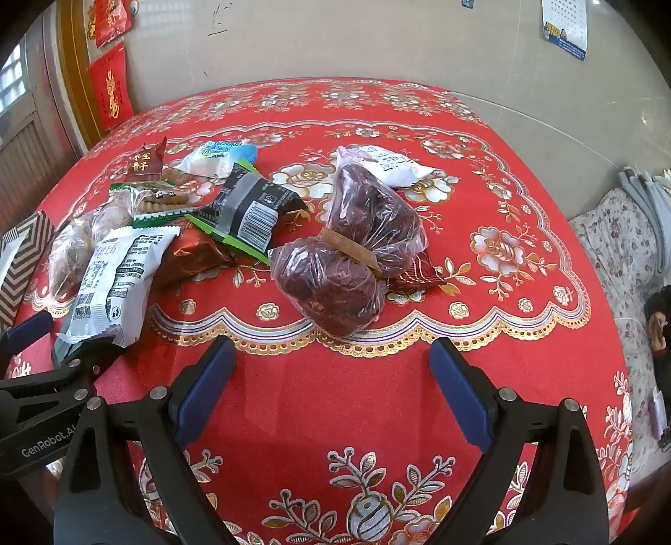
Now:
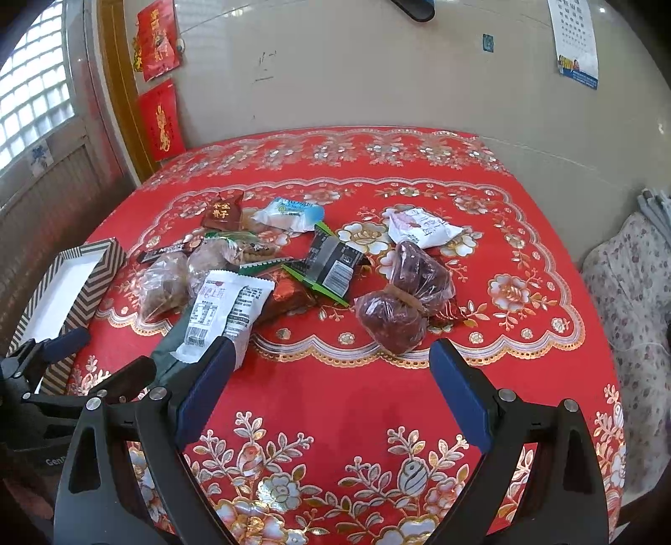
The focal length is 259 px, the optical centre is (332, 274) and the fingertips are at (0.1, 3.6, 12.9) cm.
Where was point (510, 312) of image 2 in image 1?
[502, 275]
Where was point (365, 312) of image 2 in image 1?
[284, 271]
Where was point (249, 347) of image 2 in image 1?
[146, 324]
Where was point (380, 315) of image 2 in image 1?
[305, 274]
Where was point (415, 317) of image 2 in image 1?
[364, 279]
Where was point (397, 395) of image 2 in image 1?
[340, 398]
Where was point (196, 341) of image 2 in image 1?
[83, 311]
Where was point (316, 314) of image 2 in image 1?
[231, 278]
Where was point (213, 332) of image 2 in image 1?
[99, 293]
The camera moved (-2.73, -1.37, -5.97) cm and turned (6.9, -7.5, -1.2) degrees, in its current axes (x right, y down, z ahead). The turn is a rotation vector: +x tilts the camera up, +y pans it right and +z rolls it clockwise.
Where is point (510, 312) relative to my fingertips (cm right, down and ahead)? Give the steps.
In image 1: (502, 275)
Lens distortion: too large to triangulate
Depth ≈ 18.4 cm
Right of the camera ≈ 15.4 cm
Down from the camera ≈ 3.3 cm
From the fingertips = (right, down, depth) − fingertips = (15.4, 3.3, 18.4) − (0.1, 3.6, 12.9) = (15.3, -0.3, 5.5) cm
Between the fingers? no
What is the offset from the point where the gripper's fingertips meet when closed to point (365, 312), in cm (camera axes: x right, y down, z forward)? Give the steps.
In image 1: (284, 271)
Lens distortion: small
Without the rotation = (284, 271) rotated by (-6.9, 7.5, 1.2) degrees = (318, 302)
Parallax in x = 318 − 365 = -47 px
Pixels from centre = 318 − 332 = -14 px
Depth = (focal length × move right − pixels from centre × move ahead) ÷ parallax = (259 × (-2.73) − (-14) × (-5.97)) ÷ (-47) = (-707.07 − 83.58) ÷ (-47) = -790.65 ÷ (-47) = 16.8 cm
Right of the camera = (x − centre x) × depth ÷ focal length = (365 − 332) × 16.8 ÷ 259 = 2.1 cm
Down from the camera = (y − centre y) × depth ÷ focal length = (312 − 274) × 16.8 ÷ 259 = 2.5 cm
From the fingertips = (right, down, depth) − fingertips = (2.1, 2.5, 16.8) − (0.1, 3.6, 12.9) = (2.0, -1.1, 3.9) cm
Between the fingers? no
